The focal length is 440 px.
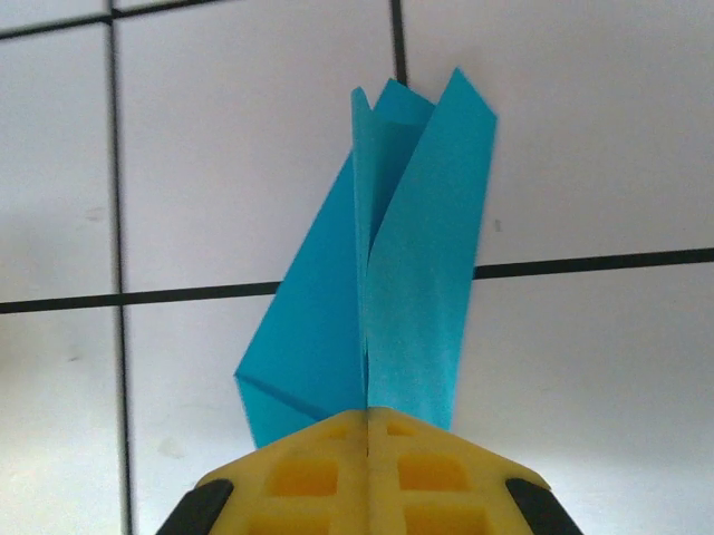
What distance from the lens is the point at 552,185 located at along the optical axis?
0.13m

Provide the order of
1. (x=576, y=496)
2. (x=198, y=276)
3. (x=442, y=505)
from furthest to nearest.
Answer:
(x=198, y=276), (x=576, y=496), (x=442, y=505)

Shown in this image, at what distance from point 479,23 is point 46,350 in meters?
0.18

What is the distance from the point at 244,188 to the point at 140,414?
0.08 metres

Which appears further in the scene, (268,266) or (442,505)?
(268,266)

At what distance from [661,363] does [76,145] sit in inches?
7.84

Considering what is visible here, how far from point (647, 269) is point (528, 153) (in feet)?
0.15

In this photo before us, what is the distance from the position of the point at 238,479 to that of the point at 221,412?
0.269ft

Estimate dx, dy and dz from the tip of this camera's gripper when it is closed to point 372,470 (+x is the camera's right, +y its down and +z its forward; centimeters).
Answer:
(0.0, -0.5, -2.7)

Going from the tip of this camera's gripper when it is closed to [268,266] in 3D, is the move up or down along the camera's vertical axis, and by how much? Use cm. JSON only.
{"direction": "up", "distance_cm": 3.6}

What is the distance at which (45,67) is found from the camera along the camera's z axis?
157 mm

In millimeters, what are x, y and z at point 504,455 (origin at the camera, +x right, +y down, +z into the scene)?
(43, 53, 127)

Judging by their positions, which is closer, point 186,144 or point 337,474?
point 337,474

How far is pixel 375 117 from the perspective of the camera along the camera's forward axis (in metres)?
0.14

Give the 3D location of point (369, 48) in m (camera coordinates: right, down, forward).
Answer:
(0.004, -0.071, 0.139)

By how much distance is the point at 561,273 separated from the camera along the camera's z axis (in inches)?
4.99

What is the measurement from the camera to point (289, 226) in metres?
0.14

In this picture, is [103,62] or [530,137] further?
[103,62]

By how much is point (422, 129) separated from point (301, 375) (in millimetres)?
84

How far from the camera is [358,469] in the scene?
6.6 cm

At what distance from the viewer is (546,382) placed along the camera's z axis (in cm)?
12.6

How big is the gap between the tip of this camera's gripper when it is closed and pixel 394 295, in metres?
0.04

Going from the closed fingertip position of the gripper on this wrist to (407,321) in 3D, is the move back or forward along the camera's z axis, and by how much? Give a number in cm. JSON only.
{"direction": "forward", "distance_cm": 3.4}

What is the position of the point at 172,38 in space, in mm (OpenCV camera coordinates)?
(-63, -80, 150)

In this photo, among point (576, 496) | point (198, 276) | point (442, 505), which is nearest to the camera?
point (442, 505)

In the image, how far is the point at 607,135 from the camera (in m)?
0.13

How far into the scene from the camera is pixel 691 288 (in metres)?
0.12
